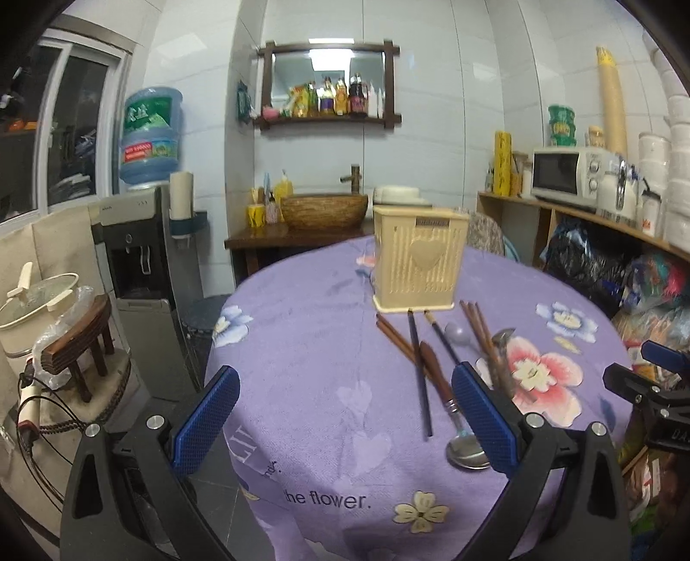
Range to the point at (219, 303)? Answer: About 100 centimetres.
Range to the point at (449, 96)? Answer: About 114 centimetres.
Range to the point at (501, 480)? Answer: About 14 centimetres.
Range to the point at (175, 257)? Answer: About 85 centimetres.
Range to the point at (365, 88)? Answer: About 106 centimetres.
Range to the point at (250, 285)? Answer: About 50 centimetres.
